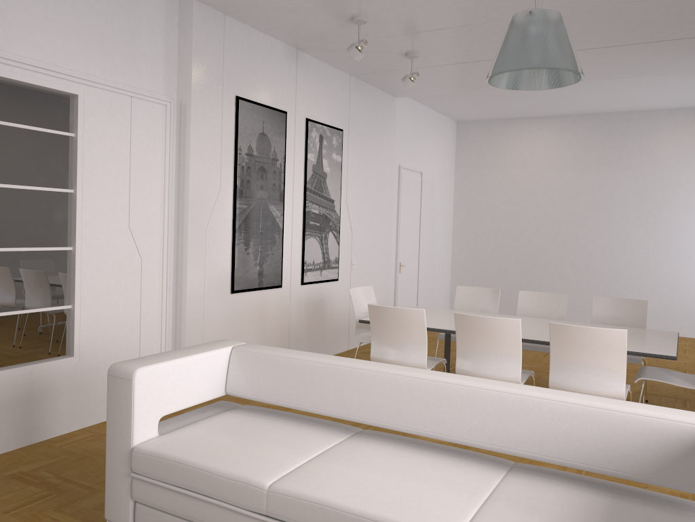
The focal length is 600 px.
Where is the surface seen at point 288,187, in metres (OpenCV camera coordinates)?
(-0.60, -0.63, 6.17)

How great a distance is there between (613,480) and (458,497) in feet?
6.63

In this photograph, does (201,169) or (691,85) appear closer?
(201,169)

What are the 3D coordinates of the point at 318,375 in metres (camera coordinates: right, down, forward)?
(-0.14, 0.62, 2.94)

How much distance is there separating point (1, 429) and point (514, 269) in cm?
843

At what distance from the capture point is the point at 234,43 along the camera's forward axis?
5350mm

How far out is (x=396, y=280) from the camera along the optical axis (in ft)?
29.3

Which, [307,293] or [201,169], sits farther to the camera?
[307,293]

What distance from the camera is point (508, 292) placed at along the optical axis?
10549mm

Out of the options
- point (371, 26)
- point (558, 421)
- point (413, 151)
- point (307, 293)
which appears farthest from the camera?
point (413, 151)

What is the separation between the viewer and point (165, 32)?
16.0 ft

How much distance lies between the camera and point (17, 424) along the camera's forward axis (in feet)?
12.9

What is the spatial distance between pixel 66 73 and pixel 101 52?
0.38 metres

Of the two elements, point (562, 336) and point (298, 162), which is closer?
point (562, 336)

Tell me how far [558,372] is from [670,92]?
594 cm

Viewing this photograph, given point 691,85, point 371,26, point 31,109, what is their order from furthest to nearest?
point 691,85
point 371,26
point 31,109

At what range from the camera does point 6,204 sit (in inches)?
151

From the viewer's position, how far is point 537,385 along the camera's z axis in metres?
6.02

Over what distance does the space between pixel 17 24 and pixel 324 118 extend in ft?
11.3

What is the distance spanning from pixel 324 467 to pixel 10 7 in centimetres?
338

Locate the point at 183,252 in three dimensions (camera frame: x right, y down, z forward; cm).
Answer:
(-136, 3, 498)

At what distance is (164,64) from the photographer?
487 centimetres

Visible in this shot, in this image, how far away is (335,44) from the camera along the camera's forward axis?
5989 millimetres
